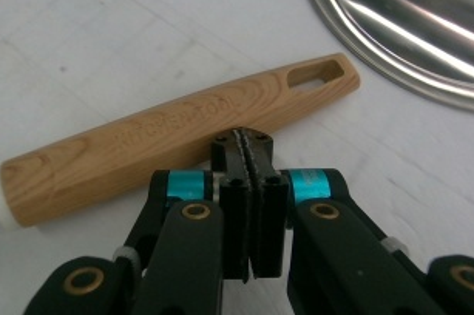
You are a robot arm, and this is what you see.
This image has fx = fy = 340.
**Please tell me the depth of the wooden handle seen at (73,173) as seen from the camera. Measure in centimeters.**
9.4

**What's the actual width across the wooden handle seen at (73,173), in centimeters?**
1.8

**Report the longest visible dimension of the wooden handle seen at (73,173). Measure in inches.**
4.7

